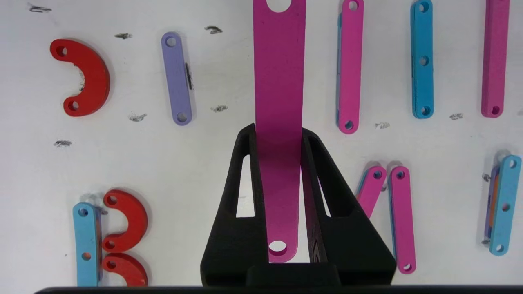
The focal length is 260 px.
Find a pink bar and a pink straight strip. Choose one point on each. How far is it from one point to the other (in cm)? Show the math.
Pink bar: pixel (351, 15), depth ≈ 24.8 cm
Pink straight strip: pixel (500, 40), depth ≈ 26.7 cm
Difference across the image ≈ 15.9 cm
Depth difference = 26.7 − 24.8 = 1.9 cm
Distance = √(difference across the image² + depth difference²) = √(15.9² + 1.9²) = 16.0 cm
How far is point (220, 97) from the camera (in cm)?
26.5
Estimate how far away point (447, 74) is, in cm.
27.5
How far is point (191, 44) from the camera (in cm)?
25.5
